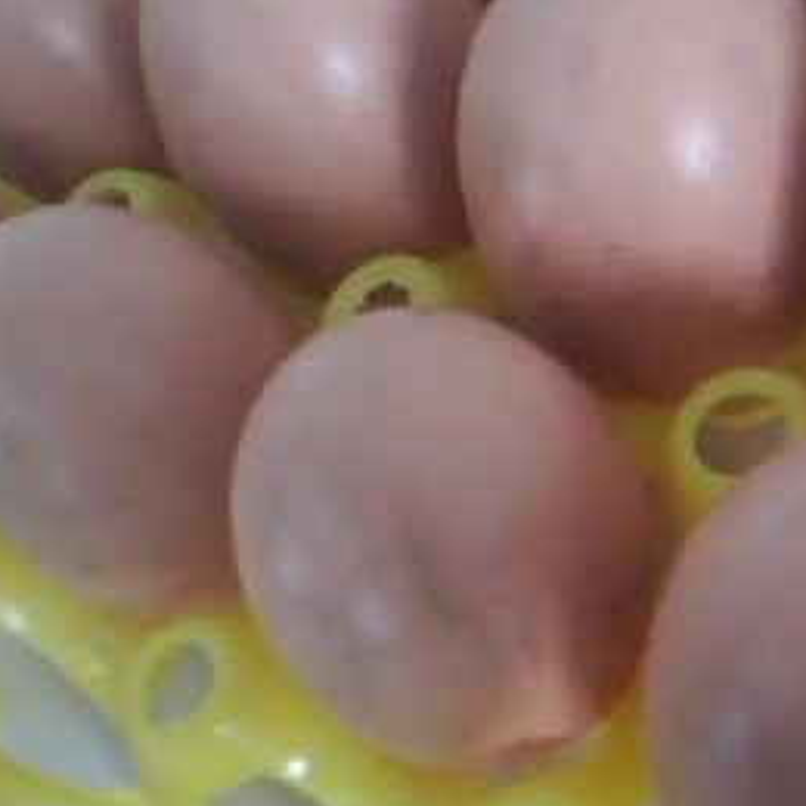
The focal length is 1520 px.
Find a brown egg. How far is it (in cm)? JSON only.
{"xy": [444, 513], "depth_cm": 14.7}
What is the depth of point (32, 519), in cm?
17.2
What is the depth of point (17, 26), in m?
0.197
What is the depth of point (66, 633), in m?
0.193
